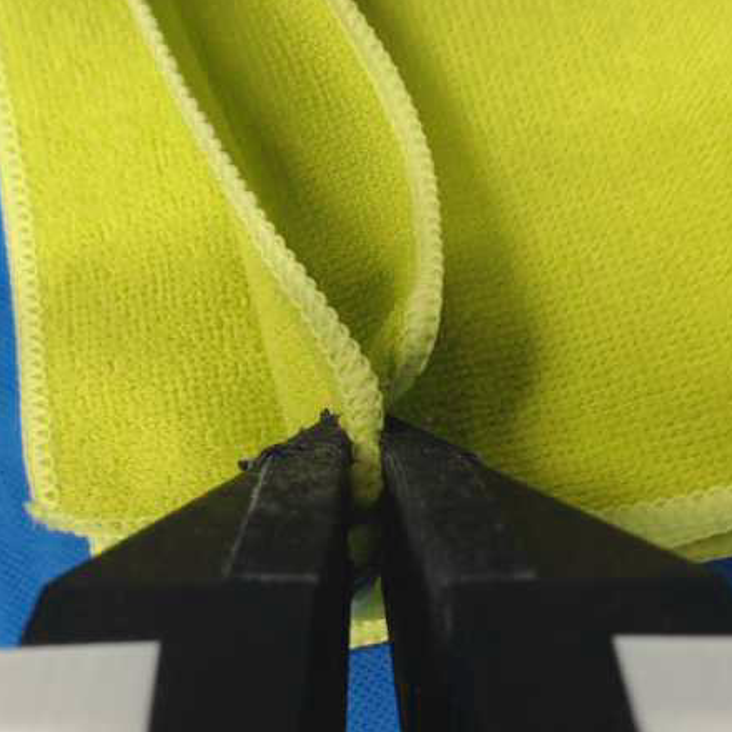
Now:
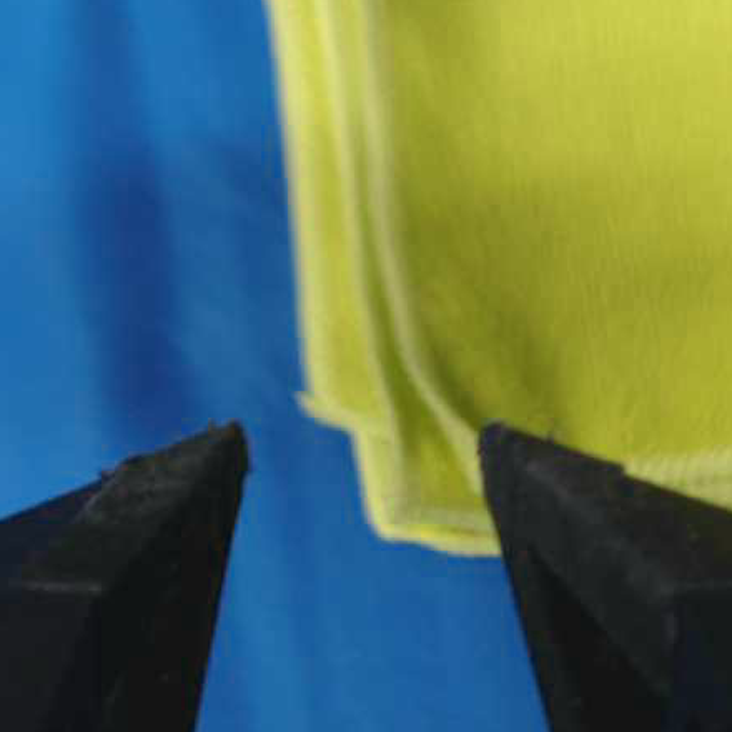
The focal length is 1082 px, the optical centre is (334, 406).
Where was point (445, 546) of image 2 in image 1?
hidden
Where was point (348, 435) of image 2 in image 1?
[81, 541]
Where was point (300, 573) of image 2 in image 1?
hidden
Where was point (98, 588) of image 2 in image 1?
on the gripper
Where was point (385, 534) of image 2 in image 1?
hidden
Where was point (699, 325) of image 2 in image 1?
hidden
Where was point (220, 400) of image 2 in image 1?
out of view
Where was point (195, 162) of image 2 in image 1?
out of view
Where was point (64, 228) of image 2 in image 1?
out of view
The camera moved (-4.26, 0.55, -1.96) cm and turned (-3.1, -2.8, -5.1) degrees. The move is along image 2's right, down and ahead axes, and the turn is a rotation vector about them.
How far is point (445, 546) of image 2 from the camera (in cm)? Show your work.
Same point in image 1: hidden, so can't triangulate
Depth ≈ 22.4 cm
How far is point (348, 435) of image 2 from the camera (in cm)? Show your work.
Same point in image 1: (81, 541)
Lens distortion: small
With the camera's turn undone = (81, 541) rotated by (3.1, 2.8, 5.1) degrees = (129, 461)
Disparity in x = 129 − 348 = -219 px
Pixels from centre = 129 − 334 = -205 px
Depth = (focal length × move right − pixels from centre × move ahead) ÷ disparity = (1082 × (-4.26) − (-205) × (-1.96)) ÷ (-219) = (-4609.32 − 401.8) ÷ (-219) = -5011.12 ÷ (-219) = 22.9 cm
